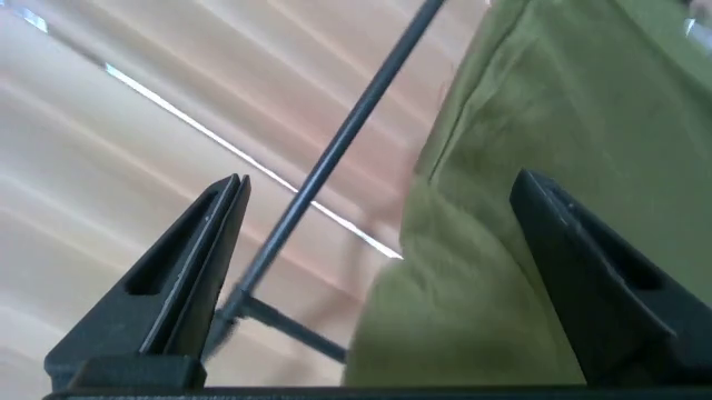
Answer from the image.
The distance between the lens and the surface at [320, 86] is 24.7 inches.
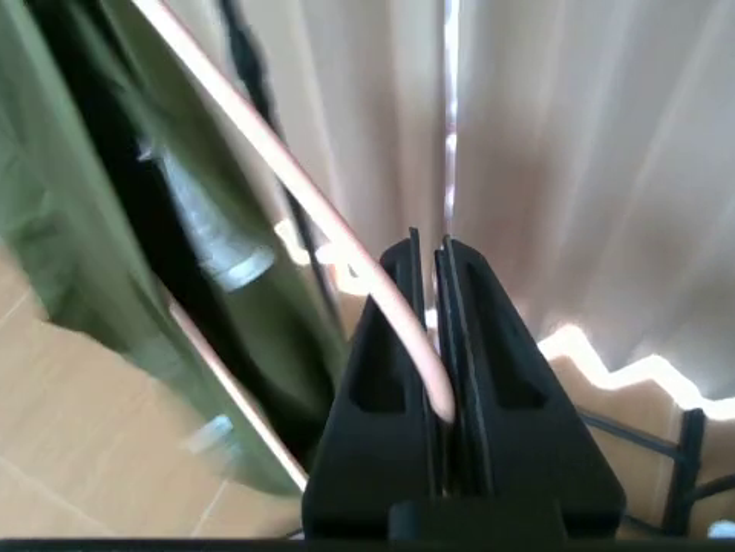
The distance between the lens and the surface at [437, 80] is 26.7 inches.
